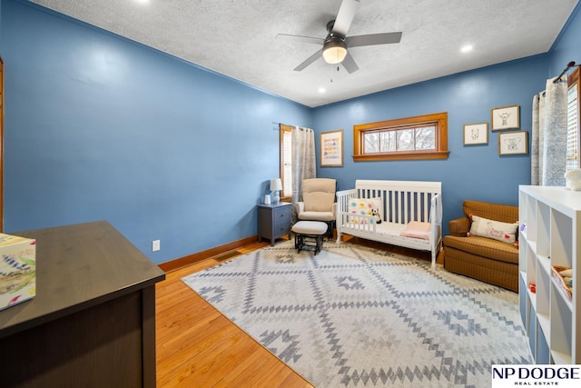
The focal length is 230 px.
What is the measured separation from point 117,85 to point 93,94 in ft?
0.77

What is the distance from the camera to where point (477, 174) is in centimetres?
312

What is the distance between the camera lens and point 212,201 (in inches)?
128

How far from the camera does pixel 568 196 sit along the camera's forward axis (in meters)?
1.08

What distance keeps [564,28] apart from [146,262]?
379cm

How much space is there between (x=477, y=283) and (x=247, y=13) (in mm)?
3396

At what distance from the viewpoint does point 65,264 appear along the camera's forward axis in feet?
2.71

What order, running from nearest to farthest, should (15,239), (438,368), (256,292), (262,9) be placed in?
(15,239) < (438,368) < (262,9) < (256,292)

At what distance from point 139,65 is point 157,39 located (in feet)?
1.14

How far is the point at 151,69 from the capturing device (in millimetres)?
2607

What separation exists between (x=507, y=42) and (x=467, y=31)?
0.59 m

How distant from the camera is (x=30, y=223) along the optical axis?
1.95 m

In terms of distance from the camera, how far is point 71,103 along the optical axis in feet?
6.91

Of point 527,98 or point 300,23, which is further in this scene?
point 527,98

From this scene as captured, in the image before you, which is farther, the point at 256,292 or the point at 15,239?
the point at 256,292

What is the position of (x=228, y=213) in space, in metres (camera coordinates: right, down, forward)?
(-0.92, 0.30, 3.46)

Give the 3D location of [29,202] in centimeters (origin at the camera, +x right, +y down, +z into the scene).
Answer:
(-217, 7, 194)

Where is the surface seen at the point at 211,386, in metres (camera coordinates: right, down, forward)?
(-0.44, 1.08, 1.31)

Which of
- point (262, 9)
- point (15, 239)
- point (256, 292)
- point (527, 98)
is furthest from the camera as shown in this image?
point (527, 98)

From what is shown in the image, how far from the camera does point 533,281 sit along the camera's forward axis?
4.86ft

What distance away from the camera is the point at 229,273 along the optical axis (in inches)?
108

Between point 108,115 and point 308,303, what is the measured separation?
265 cm

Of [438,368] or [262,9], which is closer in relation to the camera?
[438,368]
